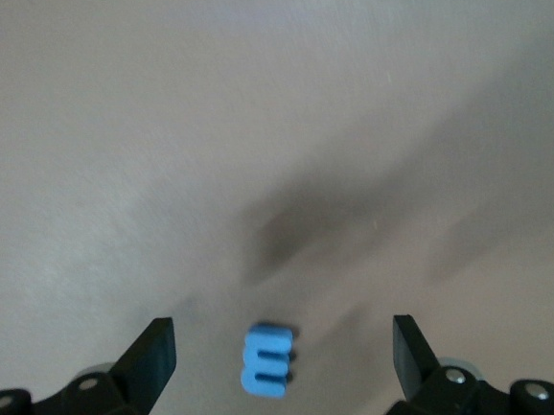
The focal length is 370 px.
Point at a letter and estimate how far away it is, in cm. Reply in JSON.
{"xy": [266, 361], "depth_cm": 18.9}
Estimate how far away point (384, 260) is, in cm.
18.6
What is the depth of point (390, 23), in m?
0.163
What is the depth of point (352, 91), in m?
0.169
